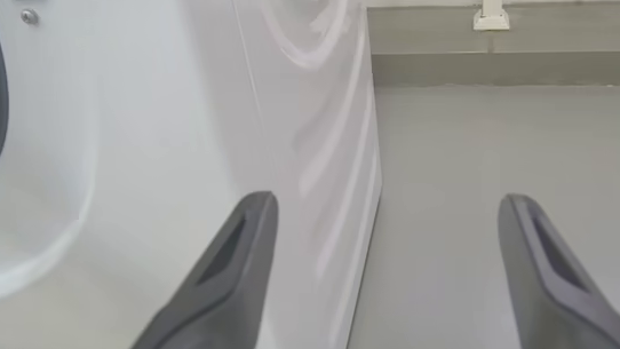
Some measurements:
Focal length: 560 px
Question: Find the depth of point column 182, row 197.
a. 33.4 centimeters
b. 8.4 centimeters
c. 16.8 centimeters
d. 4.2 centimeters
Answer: a. 33.4 centimeters

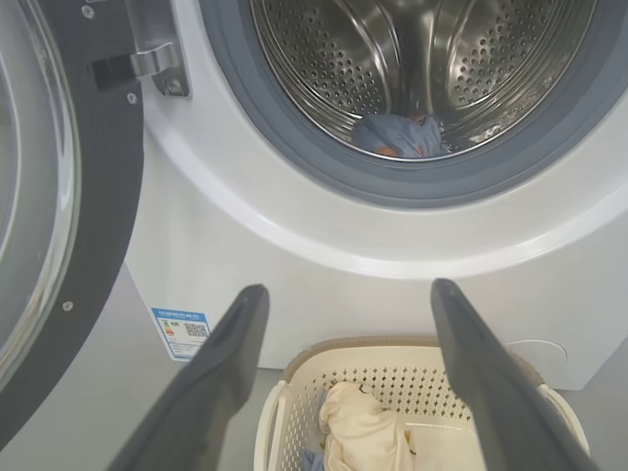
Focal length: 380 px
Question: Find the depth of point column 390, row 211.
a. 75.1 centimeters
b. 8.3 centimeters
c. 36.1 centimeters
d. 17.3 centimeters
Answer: c. 36.1 centimeters

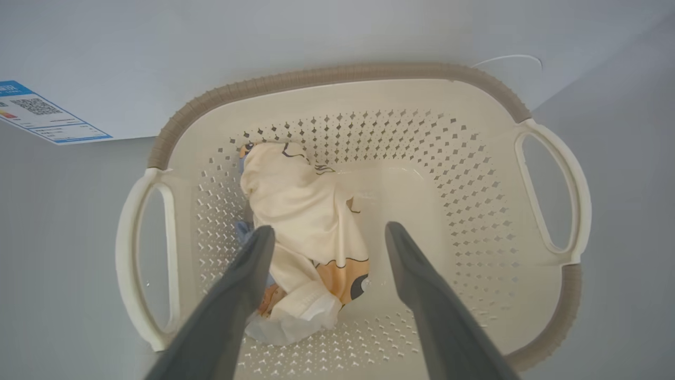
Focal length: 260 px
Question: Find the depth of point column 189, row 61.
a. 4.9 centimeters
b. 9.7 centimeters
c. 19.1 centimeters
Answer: c. 19.1 centimeters

